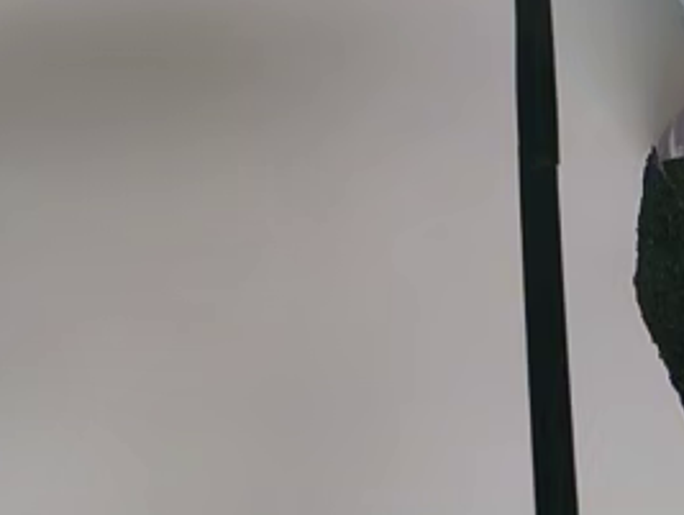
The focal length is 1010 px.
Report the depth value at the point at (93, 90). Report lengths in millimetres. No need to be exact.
467
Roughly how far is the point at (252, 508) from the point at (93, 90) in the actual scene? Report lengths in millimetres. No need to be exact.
200
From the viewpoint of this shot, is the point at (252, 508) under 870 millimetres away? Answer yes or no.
yes
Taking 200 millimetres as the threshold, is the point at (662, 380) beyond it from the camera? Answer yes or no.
yes
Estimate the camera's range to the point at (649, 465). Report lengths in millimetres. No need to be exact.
432
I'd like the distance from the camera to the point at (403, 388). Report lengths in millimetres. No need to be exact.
436
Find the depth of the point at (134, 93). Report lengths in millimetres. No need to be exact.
468
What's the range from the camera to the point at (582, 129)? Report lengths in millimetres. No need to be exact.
474
